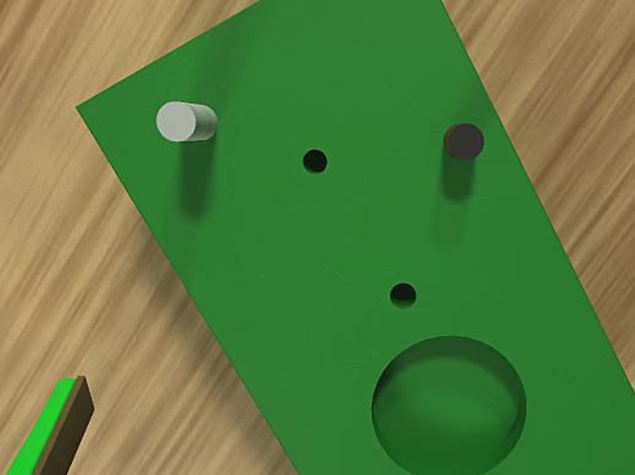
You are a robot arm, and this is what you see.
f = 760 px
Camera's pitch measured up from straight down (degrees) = 9 deg
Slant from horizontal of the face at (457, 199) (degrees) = 0 deg
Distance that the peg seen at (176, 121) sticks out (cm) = 2 cm
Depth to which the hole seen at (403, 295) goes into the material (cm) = 1 cm
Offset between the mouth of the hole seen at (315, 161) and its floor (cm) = 1 cm
